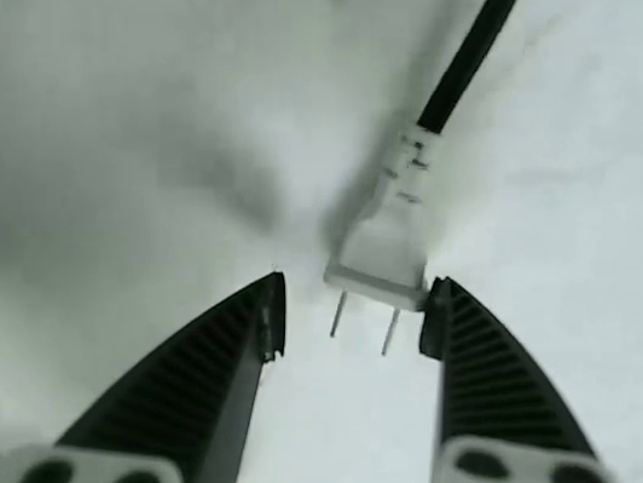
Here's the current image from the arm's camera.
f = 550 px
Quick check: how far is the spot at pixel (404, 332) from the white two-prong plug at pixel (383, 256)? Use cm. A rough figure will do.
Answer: That's roughly 3 centimetres.
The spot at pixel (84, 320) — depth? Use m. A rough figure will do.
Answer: About 0.15 metres from the camera.
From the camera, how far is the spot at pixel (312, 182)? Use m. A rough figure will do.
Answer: Estimated at 0.13 metres.
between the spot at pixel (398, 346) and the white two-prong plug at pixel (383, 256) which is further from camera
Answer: The spot at pixel (398, 346) is the farther one.
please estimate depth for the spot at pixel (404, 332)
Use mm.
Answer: Looks like 148 millimetres.
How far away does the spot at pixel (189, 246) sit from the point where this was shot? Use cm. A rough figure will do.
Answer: Its depth is about 14 centimetres.
